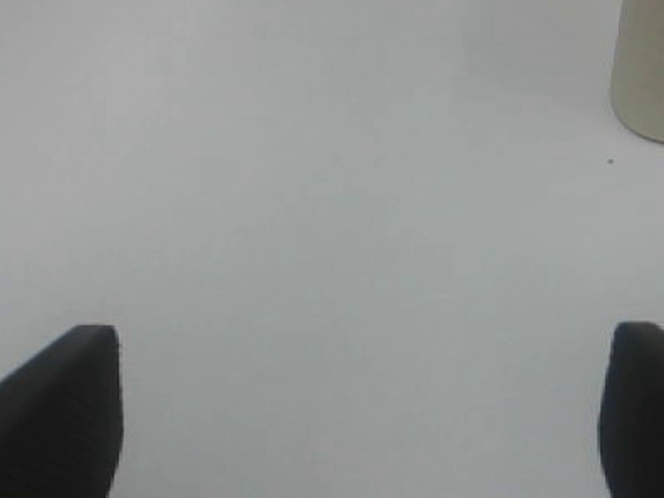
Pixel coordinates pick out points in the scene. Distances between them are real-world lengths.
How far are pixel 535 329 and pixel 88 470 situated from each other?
30.2 cm

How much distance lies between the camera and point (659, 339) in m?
0.111

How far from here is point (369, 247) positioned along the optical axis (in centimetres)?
41.8

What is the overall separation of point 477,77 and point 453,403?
0.659 ft

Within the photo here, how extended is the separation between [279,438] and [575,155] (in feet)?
0.699

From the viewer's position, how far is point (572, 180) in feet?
1.418

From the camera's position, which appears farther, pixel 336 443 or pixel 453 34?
pixel 453 34

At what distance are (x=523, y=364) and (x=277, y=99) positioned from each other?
0.681ft

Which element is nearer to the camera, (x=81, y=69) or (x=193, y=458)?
(x=193, y=458)

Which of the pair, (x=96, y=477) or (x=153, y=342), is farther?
(x=153, y=342)

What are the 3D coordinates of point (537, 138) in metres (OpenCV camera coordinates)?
(0.112, -0.060, 0.450)

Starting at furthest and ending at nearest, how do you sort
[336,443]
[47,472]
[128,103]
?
[128,103] > [336,443] > [47,472]

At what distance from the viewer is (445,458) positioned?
357 mm

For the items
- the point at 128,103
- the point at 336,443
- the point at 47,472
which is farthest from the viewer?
the point at 128,103

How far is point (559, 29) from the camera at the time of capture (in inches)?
19.54

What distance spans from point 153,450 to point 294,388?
64 millimetres

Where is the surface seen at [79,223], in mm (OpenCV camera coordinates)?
(-130, -13, 440)

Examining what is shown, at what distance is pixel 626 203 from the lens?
0.421m

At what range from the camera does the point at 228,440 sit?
1.211ft

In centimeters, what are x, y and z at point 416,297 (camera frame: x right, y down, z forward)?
(4.0, 2.3, 40.1)

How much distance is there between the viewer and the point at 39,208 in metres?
0.448

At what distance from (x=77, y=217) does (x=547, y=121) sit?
257mm

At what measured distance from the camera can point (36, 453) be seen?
95 millimetres
